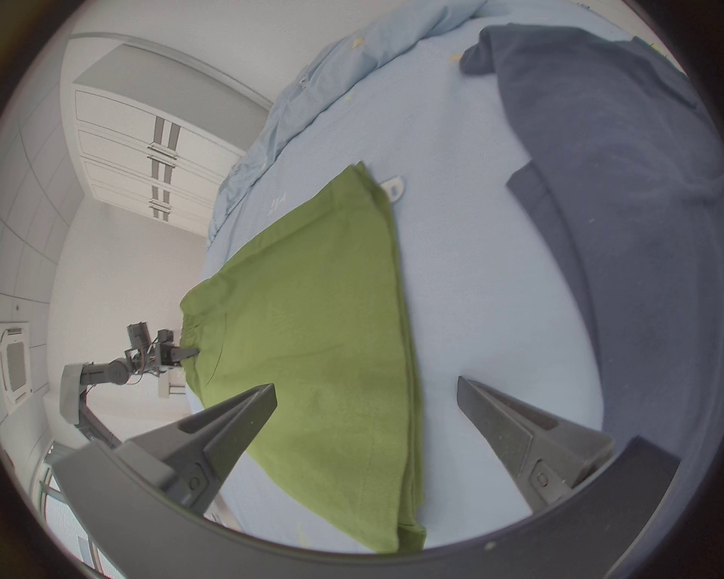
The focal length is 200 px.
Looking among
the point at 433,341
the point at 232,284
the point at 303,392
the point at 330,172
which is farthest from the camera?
the point at 232,284

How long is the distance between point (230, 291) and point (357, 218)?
22.5cm

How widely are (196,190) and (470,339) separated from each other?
1.98 m

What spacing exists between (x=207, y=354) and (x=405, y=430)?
0.36 metres

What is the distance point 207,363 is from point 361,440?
0.33 m

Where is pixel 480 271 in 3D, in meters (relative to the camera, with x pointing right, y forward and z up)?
(0.061, 0.089, 0.009)

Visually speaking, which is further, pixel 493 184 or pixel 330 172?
pixel 330 172

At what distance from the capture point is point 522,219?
0.258 ft

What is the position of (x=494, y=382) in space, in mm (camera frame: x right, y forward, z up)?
(61, 73, -42)

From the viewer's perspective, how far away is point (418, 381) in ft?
0.31

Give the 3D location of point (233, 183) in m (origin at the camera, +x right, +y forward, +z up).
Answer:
(-0.489, 0.609, 0.410)

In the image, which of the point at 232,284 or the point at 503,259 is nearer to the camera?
the point at 503,259

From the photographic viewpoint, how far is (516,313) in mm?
74

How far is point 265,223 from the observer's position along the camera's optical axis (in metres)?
0.32

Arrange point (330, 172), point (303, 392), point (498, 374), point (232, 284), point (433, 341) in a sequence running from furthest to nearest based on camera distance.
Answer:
point (232, 284)
point (330, 172)
point (303, 392)
point (433, 341)
point (498, 374)

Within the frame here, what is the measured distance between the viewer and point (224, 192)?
67.6 centimetres

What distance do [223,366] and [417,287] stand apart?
279 millimetres

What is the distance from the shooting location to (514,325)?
0.07 metres

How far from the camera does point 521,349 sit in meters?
0.07

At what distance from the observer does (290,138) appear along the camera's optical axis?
384mm

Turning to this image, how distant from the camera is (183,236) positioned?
1855 millimetres

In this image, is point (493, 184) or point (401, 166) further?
point (401, 166)

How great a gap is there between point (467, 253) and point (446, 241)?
0.01 m
